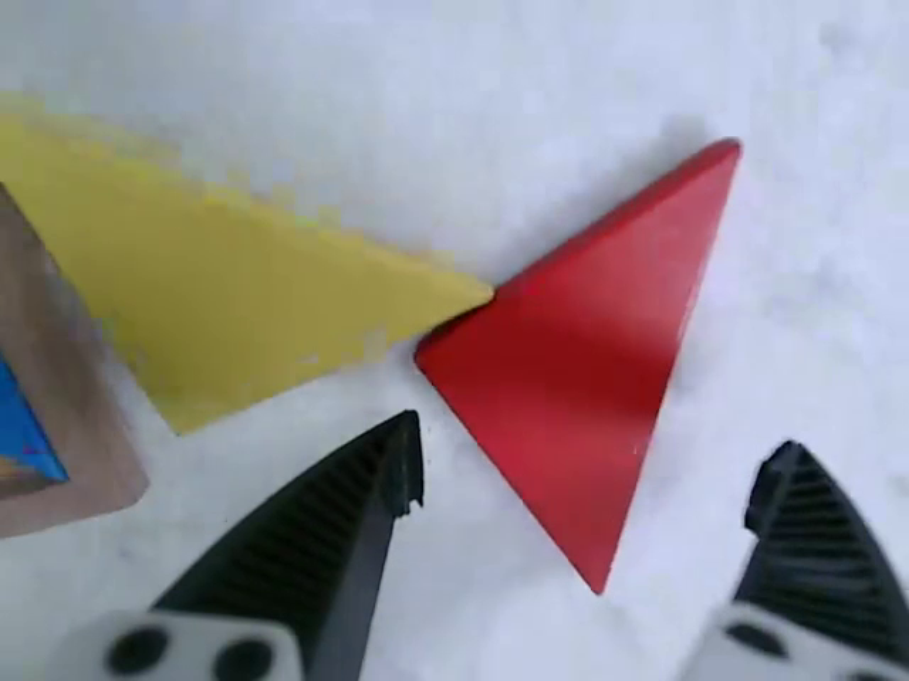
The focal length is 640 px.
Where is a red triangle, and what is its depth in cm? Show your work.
Pixel: (583, 356)
Endpoints: (477, 308), (672, 369)
Span in pixels = √((672 − 477)² + (369 − 308)²) = 204 px
Real span ≈ 3.8 cm
Distance from the camera = focal length × real span / span in pixels = 640 × 3.8 / 204 = 11.9 cm
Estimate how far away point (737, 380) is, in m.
0.129
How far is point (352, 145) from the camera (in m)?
0.114
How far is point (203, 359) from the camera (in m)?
0.120
